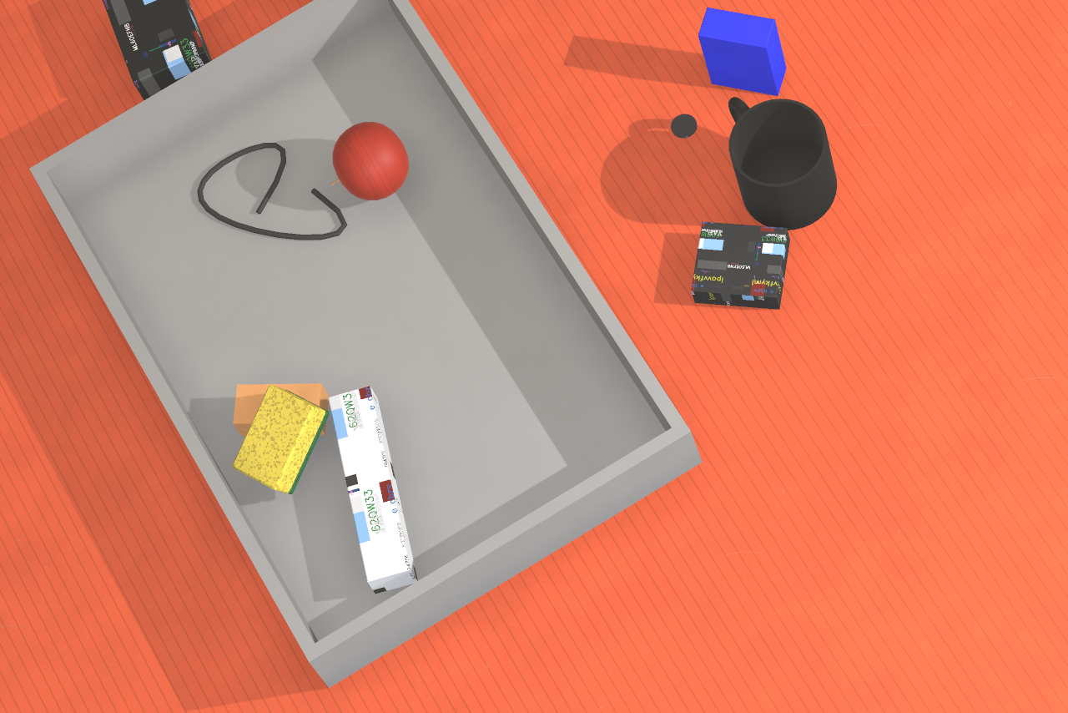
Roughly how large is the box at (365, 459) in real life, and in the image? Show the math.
True size ≈ 19.6 cm
Edges: (350, 390), (394, 588)
Size in the image = √((394 - 350)² + (588 - 390)²) = 203 px
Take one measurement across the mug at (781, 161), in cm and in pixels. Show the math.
True size ≈ 12.5 cm
Edges: (768, 100), (797, 229)
Size in the image = √((797 - 768)² + (229 - 100)²) = 132 px
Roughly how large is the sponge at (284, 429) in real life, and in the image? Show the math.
True size ≈ 8.6 cm
Edges: (261, 481), (300, 397)
Size in the image = √((300 - 261)² + (481 - 397)²) = 93 px
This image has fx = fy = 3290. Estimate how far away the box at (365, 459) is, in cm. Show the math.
Depth = focal length · true size / size in the image = 3290 · 19.6 / 203 = 317.7 cm
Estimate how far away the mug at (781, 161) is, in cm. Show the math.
Depth = focal length · true size / size in the image = 3290 · 12.5 / 132 = 311.6 cm
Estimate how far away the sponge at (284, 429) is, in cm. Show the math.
Depth = focal length · true size / size in the image = 3290 · 8.6 / 93 = 304.2 cm
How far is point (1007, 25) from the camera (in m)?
3.15
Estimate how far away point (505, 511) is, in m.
3.04
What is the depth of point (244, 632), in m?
3.04
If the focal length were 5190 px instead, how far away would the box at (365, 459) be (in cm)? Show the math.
Depth = focal length · true size / size in the image = 5190 · 19.6 / 203 = 501.1 cm
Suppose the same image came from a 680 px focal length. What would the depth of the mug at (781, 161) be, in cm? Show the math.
Depth = focal length · true size / size in the image = 680 · 12.5 / 132 = 64.4 cm
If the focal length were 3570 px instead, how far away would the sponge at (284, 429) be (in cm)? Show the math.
Depth = focal length · true size / size in the image = 3570 · 8.6 / 93 = 330.1 cm
